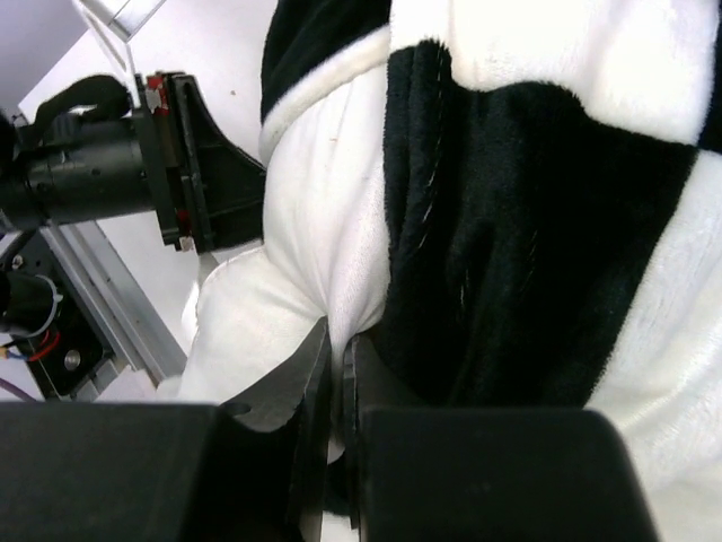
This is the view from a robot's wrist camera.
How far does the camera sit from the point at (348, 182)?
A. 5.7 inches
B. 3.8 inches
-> A
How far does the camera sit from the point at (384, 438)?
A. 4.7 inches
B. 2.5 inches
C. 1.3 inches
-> C
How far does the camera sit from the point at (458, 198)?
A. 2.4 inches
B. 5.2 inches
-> B
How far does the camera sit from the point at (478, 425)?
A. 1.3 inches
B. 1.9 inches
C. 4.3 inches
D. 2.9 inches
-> A
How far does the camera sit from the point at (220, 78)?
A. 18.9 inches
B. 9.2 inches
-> A
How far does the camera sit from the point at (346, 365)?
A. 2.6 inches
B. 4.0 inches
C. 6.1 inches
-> B
